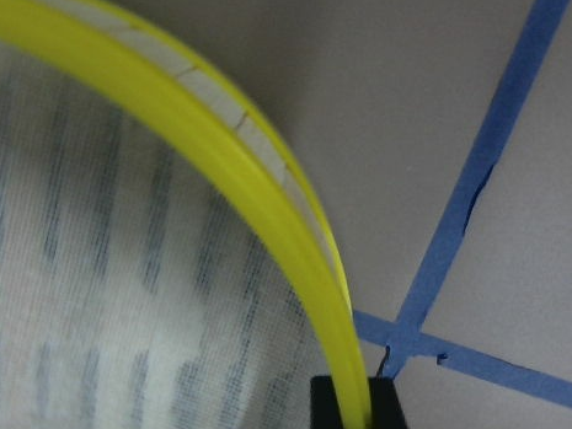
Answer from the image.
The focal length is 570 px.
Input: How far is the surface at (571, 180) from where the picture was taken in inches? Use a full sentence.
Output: In camera coordinates, the surface at (571, 180) has a depth of 7.0 inches.
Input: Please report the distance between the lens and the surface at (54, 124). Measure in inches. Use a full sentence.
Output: The estimated depth of the surface at (54, 124) from the camera is 5.9 inches.
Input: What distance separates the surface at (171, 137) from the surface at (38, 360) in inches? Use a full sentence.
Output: Taking depth into account, the surface at (171, 137) and the surface at (38, 360) are 4.1 inches apart.
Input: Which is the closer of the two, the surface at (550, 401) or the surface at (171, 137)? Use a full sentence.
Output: Of the surface at (550, 401) and the surface at (171, 137), nearest the camera position is the surface at (171, 137).
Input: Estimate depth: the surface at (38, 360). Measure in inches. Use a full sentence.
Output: Seen from the camera, the surface at (38, 360) lies at a depth of 7.0 inches.
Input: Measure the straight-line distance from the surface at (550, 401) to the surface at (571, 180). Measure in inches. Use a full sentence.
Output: The surface at (571, 180) lies at a distance from the surface at (550, 401) of about 3.2 inches.
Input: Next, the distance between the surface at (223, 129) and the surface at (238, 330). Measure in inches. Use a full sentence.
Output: Going straight from the surface at (223, 129) to the surface at (238, 330) covers 2.8 inches.
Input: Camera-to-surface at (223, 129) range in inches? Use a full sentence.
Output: The estimated depth of the surface at (223, 129) from the camera is 4.5 inches.
